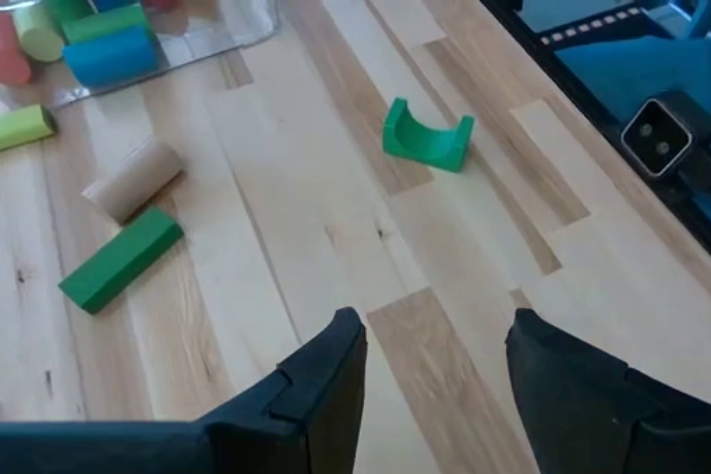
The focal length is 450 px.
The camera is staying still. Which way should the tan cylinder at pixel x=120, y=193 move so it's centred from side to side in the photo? right
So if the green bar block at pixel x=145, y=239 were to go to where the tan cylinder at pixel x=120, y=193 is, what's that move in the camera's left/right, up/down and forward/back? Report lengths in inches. left: 0.7; up: 1.2; forward: 0.2
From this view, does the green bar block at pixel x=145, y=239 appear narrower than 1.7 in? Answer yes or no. yes
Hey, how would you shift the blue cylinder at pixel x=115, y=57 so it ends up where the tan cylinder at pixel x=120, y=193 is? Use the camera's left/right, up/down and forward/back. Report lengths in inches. right: 1.5; down: 4.4; back: 2.1
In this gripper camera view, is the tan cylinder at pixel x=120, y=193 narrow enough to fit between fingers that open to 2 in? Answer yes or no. yes
